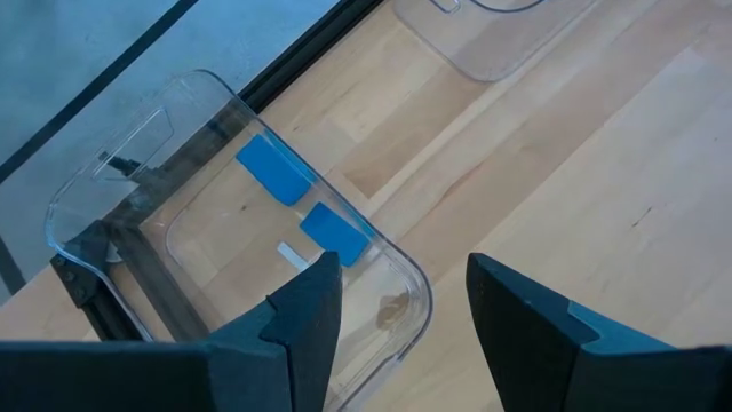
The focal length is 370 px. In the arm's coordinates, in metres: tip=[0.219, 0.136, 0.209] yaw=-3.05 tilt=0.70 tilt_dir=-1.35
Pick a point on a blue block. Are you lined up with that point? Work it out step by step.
Blue block: at (324, 227)
Going straight down, the gripper lands at: (409, 317)
Gap right in the image ≈ -0.073 m
Gap up in the image ≈ 0.078 m
Image right, in the arm's axes = (cos(yaw), sin(yaw)) = (cos(-3.05), sin(-3.05)) = (-0.996, -0.091)
Image up, in the arm's axes = (-sin(yaw), cos(yaw)) = (0.091, -0.996)
Move = gap right · image right + gap up · image up = -0.073 · (-0.996, -0.091) + 0.078 · (0.091, -0.996) = (0.080, -0.071) m
Target = tip + move = (0.219, 0.136) + (0.080, -0.071) = (0.299, 0.065) m
Distance to move = √(0.080² + (-0.071)²) = 0.107 m
Lined up (within 0.02 m)? 0.107 ≥ 0.02, so no
